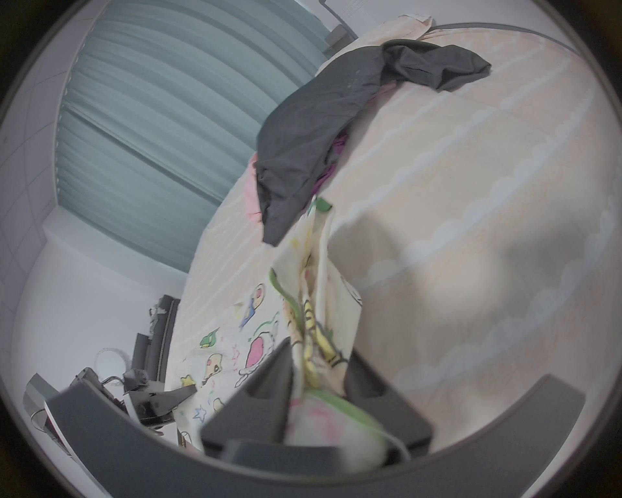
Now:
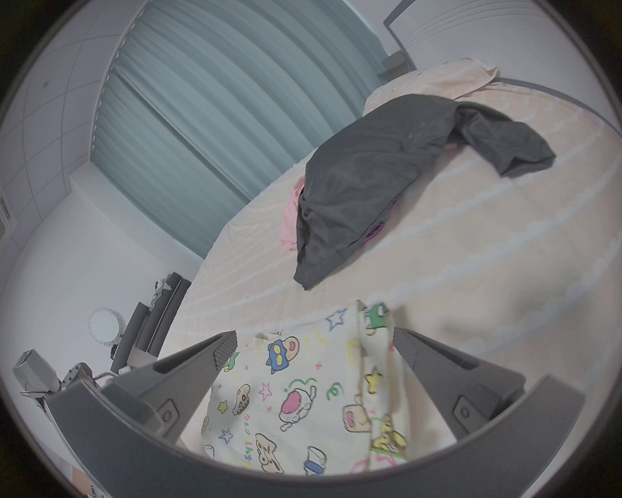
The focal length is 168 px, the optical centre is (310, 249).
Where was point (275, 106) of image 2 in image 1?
[229, 105]
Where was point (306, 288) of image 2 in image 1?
[274, 245]
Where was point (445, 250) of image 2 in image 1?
[396, 159]
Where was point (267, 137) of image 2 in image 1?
[227, 137]
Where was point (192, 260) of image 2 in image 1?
[180, 278]
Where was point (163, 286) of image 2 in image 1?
[157, 311]
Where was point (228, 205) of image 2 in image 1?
[203, 214]
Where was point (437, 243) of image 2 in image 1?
[386, 157]
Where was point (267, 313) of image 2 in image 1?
[244, 284]
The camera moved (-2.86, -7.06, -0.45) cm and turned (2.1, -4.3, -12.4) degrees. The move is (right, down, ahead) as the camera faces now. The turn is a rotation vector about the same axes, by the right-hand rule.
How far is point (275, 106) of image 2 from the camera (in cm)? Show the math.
In image 1: (229, 105)
Lens distortion: too large to triangulate
Depth ≈ 103.6 cm
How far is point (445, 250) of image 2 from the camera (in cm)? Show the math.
In image 1: (396, 159)
Lens distortion: too large to triangulate
Depth ≈ 15.9 cm
